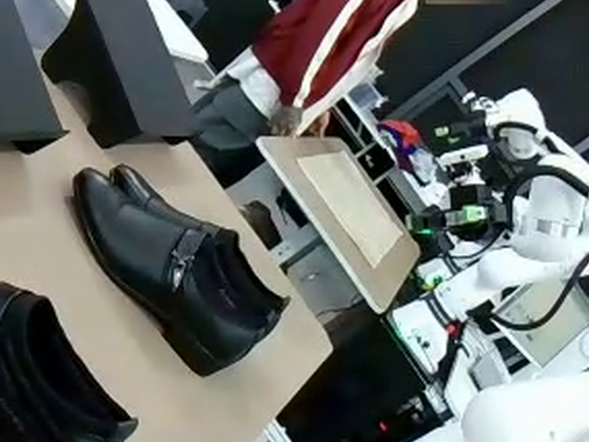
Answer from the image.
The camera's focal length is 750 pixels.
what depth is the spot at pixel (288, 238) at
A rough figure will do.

227 centimeters.

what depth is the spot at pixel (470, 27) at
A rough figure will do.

487 centimeters.

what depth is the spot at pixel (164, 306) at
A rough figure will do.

77 centimeters.

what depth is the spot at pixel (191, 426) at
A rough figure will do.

72 centimeters.

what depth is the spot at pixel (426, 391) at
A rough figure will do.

216 centimeters.

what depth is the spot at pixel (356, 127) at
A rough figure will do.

488 centimeters.

